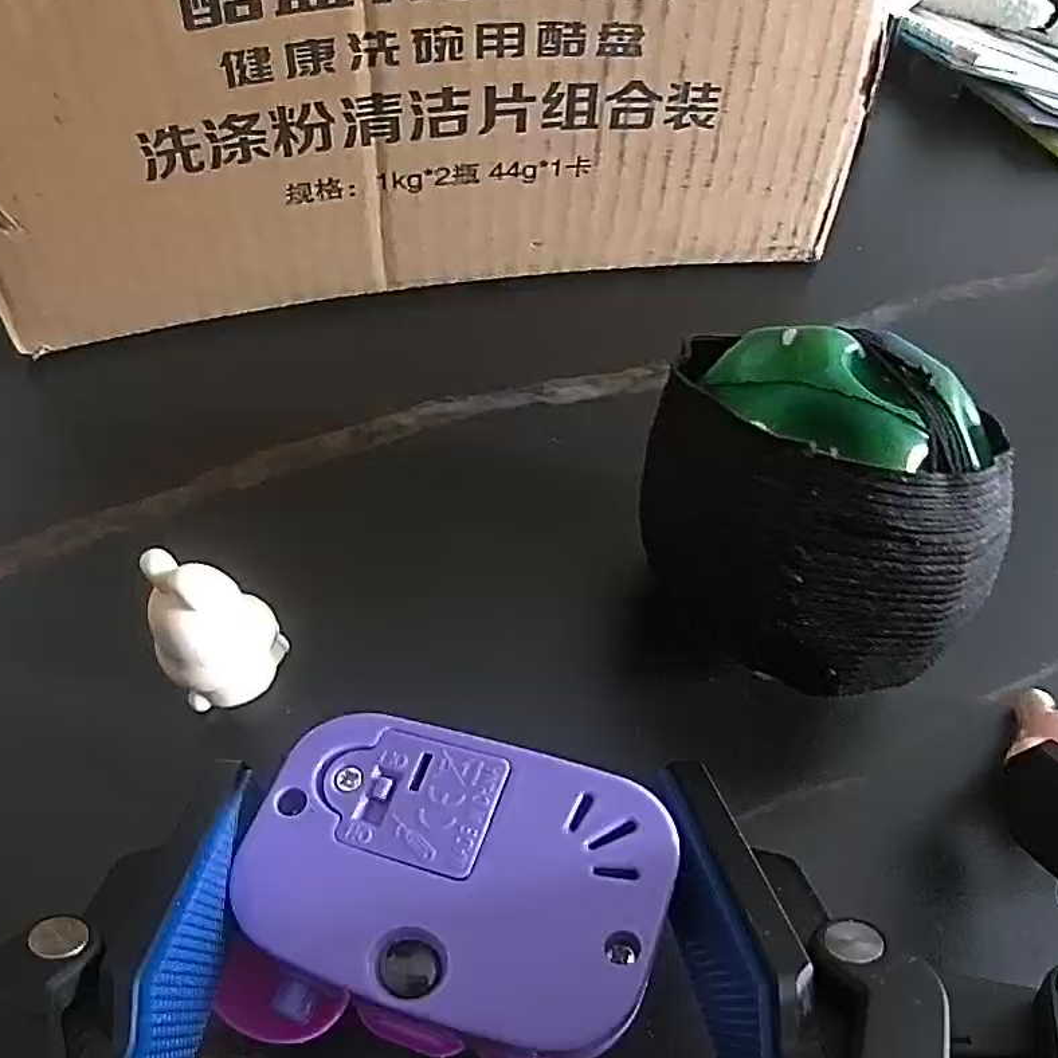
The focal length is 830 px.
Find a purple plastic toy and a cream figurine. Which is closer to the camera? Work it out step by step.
Purple plastic toy: pixel (454, 882), depth ≈ 9.5 cm
Cream figurine: pixel (216, 639), depth ≈ 12.9 cm
Compare the depths: 9.5 < 12.9
Answer: purple plastic toy
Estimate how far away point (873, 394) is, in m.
0.106
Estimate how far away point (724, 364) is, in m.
0.120
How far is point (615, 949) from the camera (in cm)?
9.1
